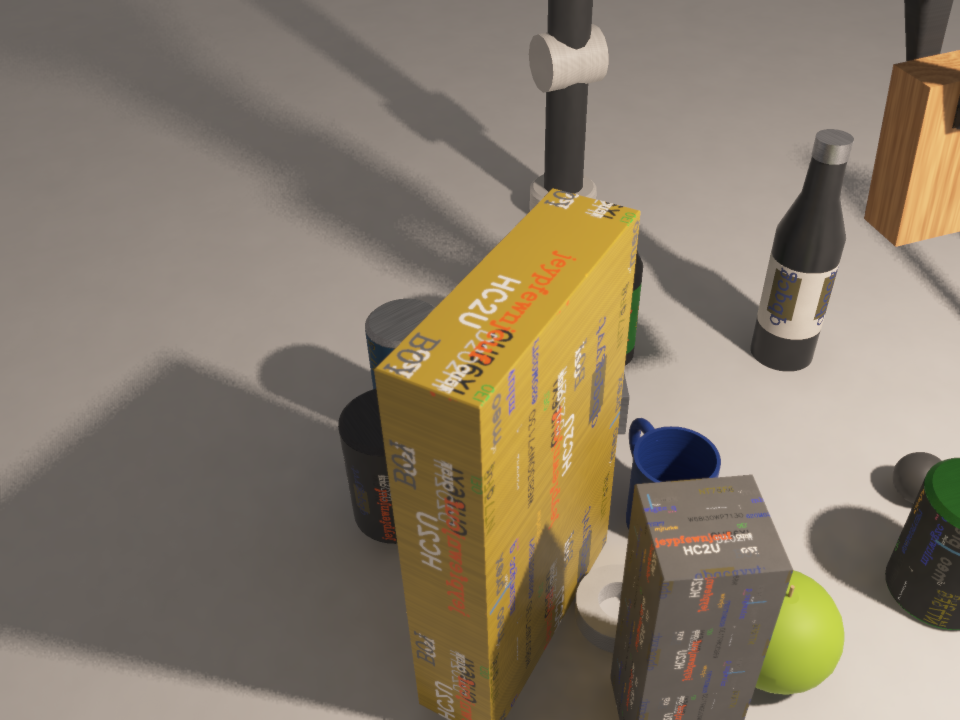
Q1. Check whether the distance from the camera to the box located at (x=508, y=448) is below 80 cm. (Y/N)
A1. Y

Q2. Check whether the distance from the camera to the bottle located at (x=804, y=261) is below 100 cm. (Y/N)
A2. Y

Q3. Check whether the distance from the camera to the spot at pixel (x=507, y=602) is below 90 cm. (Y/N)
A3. Y

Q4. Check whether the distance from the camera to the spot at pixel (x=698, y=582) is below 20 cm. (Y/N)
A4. N

